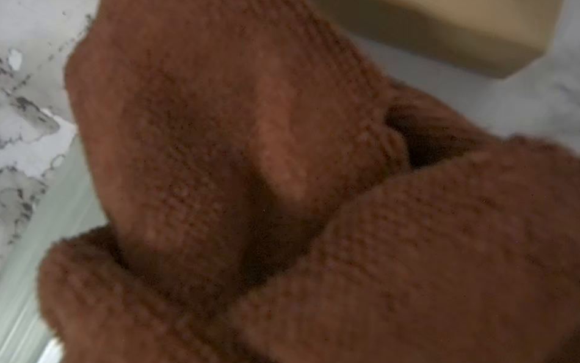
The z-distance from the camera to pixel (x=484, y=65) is 4 in.
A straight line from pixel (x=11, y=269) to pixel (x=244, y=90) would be 3 in long.
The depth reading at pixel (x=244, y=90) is 3 in.
